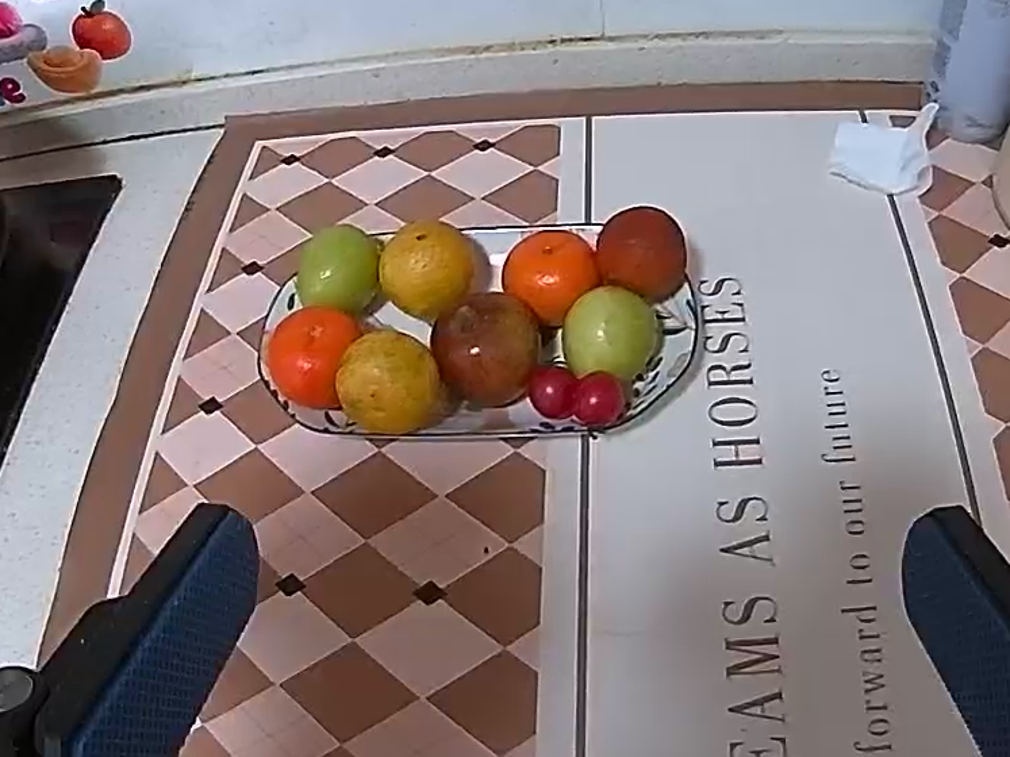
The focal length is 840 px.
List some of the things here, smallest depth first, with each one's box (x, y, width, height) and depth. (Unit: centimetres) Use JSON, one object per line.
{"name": "yellow fruit", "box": [335, 328, 111, 107], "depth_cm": 43.4}
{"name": "dark red apple", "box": [572, 372, 53, 57], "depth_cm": 44.2}
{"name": "dark red apple", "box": [430, 292, 111, 115], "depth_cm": 45.5}
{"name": "green apple", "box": [561, 285, 100, 99], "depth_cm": 46.0}
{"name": "dark red apple", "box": [527, 364, 50, 55], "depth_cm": 46.1}
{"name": "orange fruit", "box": [264, 307, 97, 101], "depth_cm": 46.3}
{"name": "orange fruit", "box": [502, 230, 98, 97], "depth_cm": 49.4}
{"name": "yellow fruit", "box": [379, 222, 102, 100], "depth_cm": 49.6}
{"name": "oval fruit plate", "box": [260, 224, 439, 217], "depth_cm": 50.3}
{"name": "green apple", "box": [296, 224, 83, 91], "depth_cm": 50.4}
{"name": "white crumpled tissue", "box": [827, 104, 110, 91], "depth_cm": 59.5}

